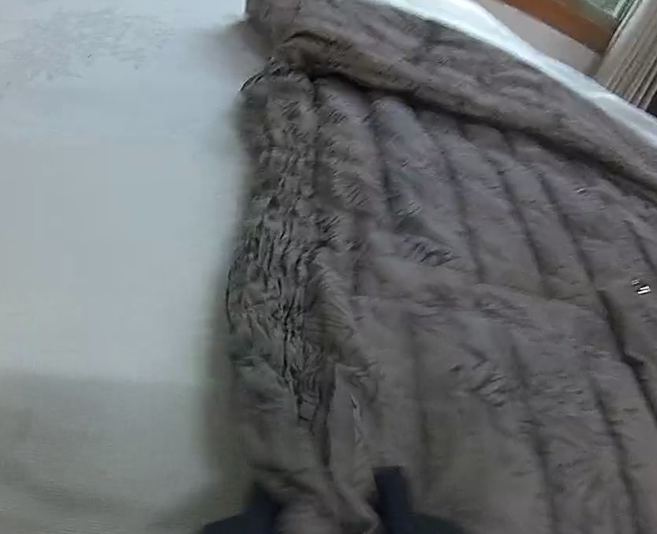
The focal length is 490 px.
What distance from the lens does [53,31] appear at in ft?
1.066

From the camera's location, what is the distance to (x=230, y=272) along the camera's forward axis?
0.154m

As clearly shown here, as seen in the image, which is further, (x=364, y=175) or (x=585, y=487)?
(x=364, y=175)

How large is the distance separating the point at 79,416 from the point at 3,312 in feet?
0.159

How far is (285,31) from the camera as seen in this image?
297 mm

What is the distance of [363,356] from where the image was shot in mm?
132

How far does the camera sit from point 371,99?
0.286 metres

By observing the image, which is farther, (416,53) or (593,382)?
(416,53)

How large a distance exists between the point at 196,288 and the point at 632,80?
2388mm

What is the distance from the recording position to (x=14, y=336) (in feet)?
0.413

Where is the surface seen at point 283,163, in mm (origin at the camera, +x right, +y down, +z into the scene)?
(-19, -46, 210)

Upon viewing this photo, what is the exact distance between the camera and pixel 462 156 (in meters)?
0.265

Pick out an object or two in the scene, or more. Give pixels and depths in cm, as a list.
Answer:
- large grey quilted coat (487,293): 18.4 cm

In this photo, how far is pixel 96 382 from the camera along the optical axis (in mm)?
123

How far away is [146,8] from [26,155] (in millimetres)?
290

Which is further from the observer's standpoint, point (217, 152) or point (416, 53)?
point (416, 53)

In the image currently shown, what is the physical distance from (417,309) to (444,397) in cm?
3.6

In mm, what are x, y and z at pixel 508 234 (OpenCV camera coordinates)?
(85, -18, 221)
